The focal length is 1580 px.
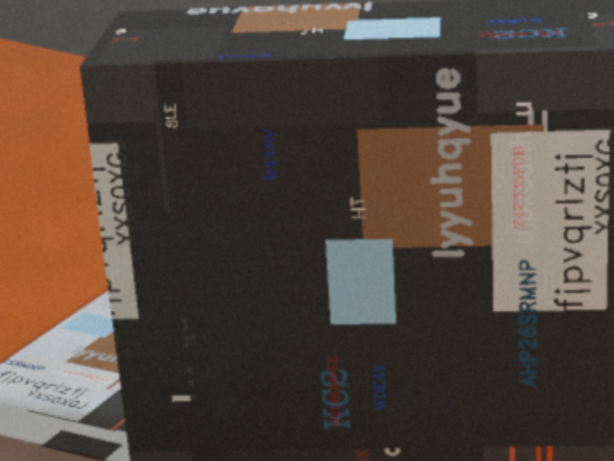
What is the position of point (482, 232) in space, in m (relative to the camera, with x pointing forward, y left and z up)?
(0.470, -0.052, 0.000)

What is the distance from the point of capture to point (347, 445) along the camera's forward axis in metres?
0.502

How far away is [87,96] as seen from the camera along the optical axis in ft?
1.522

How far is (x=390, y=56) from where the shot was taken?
1.480 feet

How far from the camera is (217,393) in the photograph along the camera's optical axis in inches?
19.64

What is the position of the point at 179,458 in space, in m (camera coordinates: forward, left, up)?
(0.510, 0.041, -0.074)

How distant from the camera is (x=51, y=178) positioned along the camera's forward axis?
0.972 meters

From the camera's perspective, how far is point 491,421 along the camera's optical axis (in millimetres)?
494

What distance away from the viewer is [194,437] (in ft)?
1.660

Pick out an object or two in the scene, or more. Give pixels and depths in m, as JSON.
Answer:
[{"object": "box", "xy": [381, 253], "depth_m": 0.475}]

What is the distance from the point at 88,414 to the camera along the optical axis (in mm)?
650
